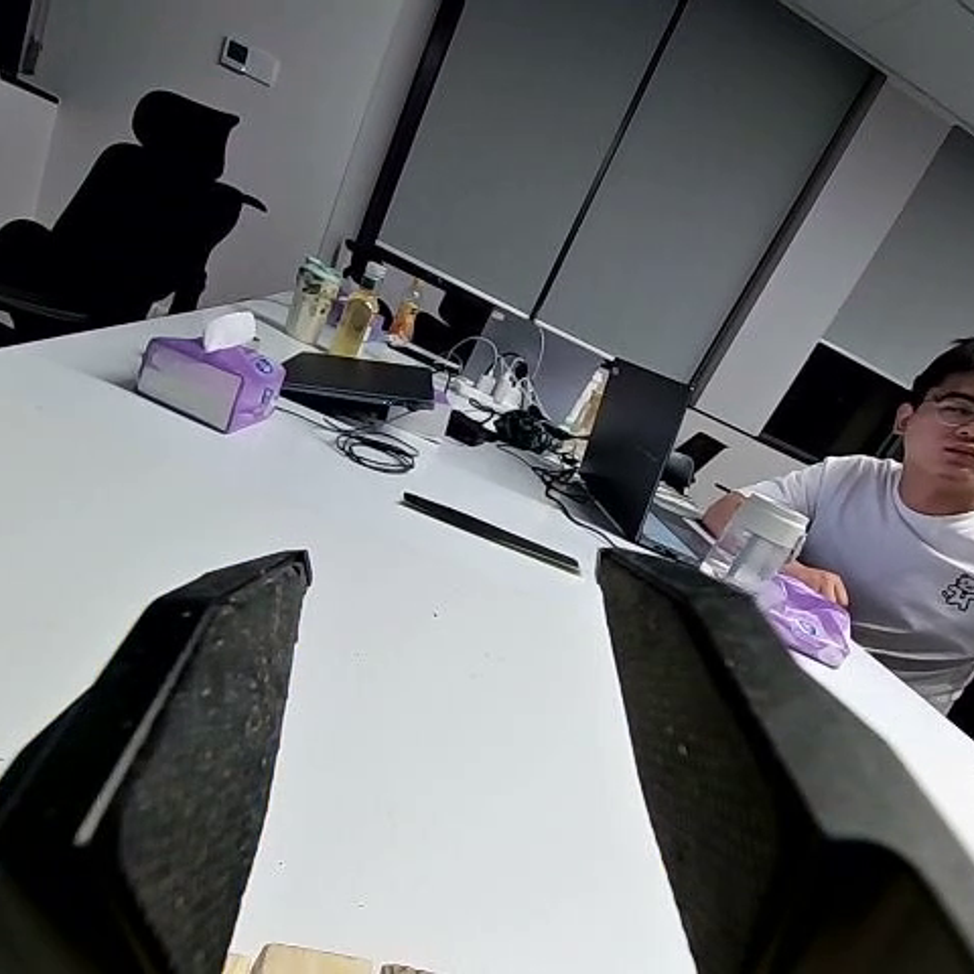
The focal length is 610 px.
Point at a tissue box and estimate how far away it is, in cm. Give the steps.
Position in the image: (228, 386)
Edge pixels: (195, 416), (220, 350)
Apparent size = sqrt((220 - 195)^2 + (416 - 350)^2) = 71 px
Real size: about 6.4 cm
Depth = focal length * real size / apparent size = 610 * 6.4 / 71 = 55.0 cm
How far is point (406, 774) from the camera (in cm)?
28.9
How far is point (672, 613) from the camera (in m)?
0.073
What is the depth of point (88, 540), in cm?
34.1
